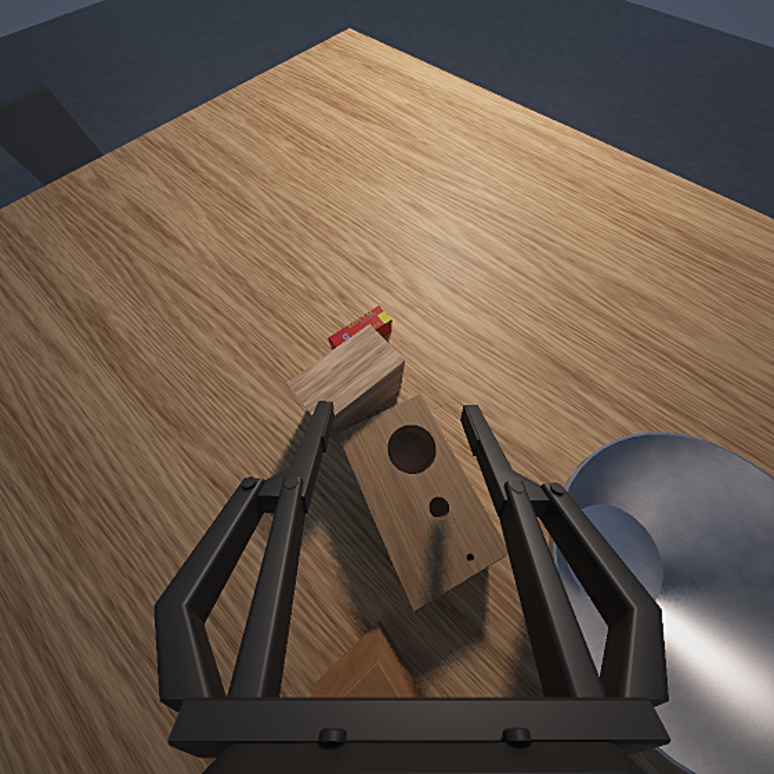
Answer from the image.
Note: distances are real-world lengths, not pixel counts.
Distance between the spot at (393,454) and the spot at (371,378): 0.063 meters
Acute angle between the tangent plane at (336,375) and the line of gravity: 90°
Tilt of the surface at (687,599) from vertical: 40°
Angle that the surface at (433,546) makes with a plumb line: 90°
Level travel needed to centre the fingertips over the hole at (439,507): 0.057 meters
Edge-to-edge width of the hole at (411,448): 0.032 meters
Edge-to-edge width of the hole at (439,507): 0.013 meters
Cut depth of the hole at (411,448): 0.026 meters
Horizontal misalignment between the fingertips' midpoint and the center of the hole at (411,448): 0.018 meters
